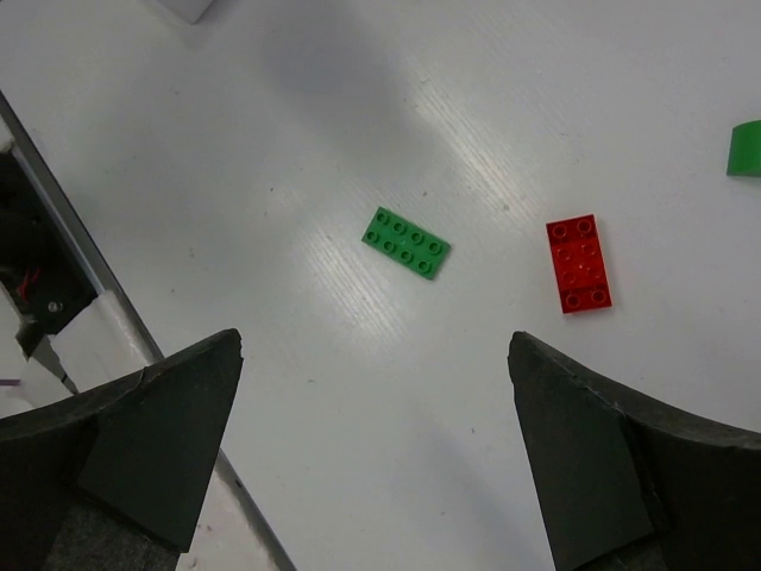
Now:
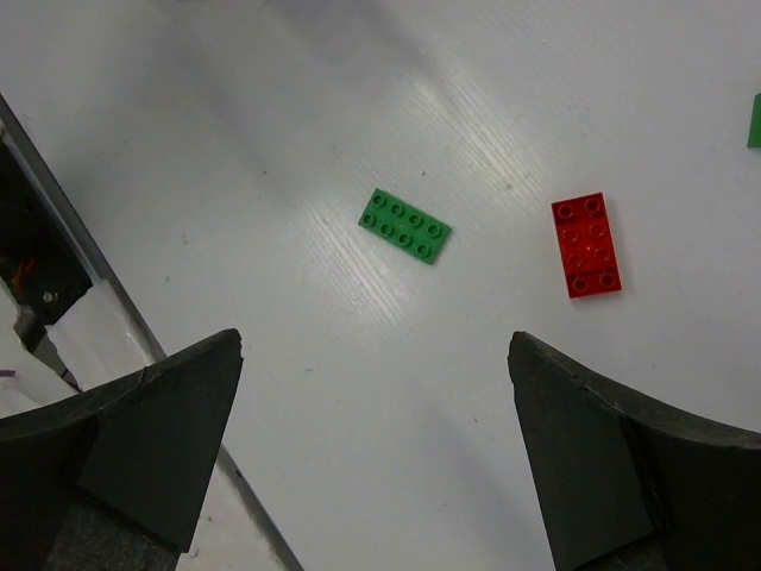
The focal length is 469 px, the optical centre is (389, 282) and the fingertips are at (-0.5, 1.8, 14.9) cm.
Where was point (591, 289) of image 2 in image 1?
[583, 305]
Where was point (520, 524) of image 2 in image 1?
[516, 533]
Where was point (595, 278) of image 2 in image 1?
[587, 294]
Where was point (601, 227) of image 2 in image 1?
[592, 247]
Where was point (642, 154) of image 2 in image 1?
[630, 179]
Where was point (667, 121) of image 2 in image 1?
[653, 149]
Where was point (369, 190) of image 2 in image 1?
[372, 209]
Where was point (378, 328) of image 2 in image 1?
[379, 341]
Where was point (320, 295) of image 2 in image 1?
[323, 308]
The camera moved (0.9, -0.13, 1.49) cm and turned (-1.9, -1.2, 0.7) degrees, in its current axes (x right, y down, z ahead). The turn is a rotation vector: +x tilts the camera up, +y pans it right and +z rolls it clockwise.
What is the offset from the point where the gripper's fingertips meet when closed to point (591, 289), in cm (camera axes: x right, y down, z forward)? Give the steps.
Same point in image 1: (583, 305)
Lens distortion: small
Without the rotation = (583, 305) rotated by (1.9, 1.2, -0.7) degrees = (595, 287)
Parallax in x = 595 - 591 = 4 px, too small to triangulate
Depth by eye ≈ 29.6 cm
Right of the camera = (x - centre x) * depth / focal length = (591 - 389) * 29.6 / 469 = 12.7 cm
Down from the camera = (y - centre y) * depth / focal length = (289 - 282) * 29.6 / 469 = 0.4 cm
Offset = (right, down, depth) - fingertips = (12.7, 0.4, 29.6) - (-0.5, 1.8, 14.9) = (13.2, -1.4, 14.7) cm
Between the fingers? no
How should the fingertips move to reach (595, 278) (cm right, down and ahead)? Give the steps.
Same point in image 1: (587, 294)
Lens distortion: small
Without the rotation = (587, 294) rotated by (1.9, 1.2, -0.7) degrees = (599, 276)
Parallax in x = 599 - 595 = 4 px, too small to triangulate
Depth by eye ≈ 29.5 cm
Right of the camera = (x - centre x) * depth / focal length = (595 - 389) * 29.5 / 469 = 13.0 cm
Down from the camera = (y - centre y) * depth / focal length = (278 - 282) * 29.5 / 469 = -0.3 cm
Offset = (right, down, depth) - fingertips = (13.0, -0.3, 29.5) - (-0.5, 1.8, 14.9) = (13.5, -2.1, 14.6) cm
Between the fingers? no
